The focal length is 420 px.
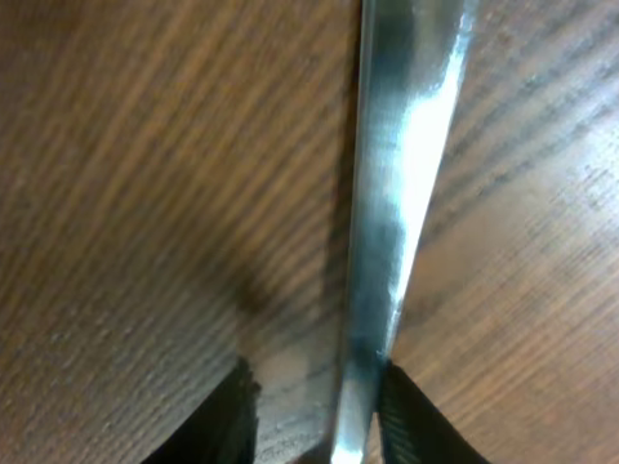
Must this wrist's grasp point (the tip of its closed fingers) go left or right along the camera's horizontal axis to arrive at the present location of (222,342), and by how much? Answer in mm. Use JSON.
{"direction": "left", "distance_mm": 20}

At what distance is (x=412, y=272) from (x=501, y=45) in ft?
0.144

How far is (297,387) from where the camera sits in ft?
0.320

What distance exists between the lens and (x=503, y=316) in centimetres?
8.9

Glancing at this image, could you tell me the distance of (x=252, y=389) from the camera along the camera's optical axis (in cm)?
9.8

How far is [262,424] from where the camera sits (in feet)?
0.336

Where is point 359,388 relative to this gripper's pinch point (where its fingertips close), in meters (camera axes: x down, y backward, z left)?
(0.002, -0.001, -0.010)

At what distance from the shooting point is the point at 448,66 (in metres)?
0.069

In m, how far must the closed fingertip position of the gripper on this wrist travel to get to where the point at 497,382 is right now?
0.043

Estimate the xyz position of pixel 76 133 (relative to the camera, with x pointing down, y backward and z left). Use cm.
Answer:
(-1.8, -7.5, 4.2)

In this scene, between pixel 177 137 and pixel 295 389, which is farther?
pixel 295 389

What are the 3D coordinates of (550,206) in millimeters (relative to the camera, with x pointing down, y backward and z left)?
(-5, -80, -46)

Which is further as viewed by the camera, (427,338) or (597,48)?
(427,338)

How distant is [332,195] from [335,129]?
1.2 centimetres

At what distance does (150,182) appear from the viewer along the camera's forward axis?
78 mm

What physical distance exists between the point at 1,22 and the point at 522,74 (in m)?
0.087

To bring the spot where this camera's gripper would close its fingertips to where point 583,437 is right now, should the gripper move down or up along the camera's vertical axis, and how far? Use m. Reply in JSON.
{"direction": "down", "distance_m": 0.017}

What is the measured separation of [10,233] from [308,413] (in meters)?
0.075

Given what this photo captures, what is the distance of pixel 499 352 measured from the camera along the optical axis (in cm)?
9.3

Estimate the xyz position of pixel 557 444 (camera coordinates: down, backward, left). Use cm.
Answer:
(5.4, -10.4, -6.3)

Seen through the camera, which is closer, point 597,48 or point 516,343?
point 597,48

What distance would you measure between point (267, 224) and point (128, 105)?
32 mm

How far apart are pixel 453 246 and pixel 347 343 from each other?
0.031m

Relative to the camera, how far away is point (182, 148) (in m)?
0.076

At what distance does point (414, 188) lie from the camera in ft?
0.255
